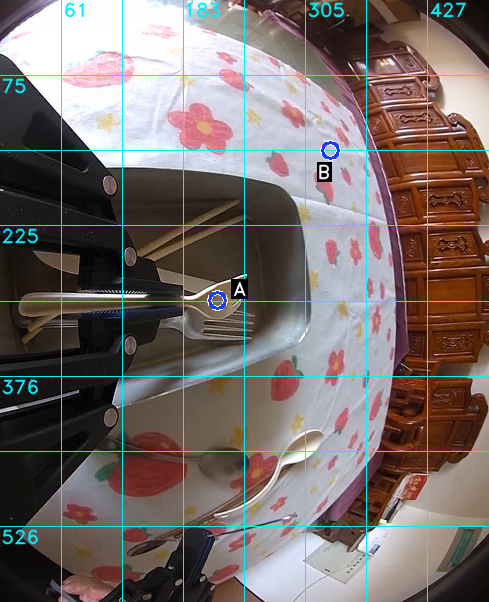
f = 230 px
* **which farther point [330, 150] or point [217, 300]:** Point [330, 150].
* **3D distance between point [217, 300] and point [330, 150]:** 35.9 cm.
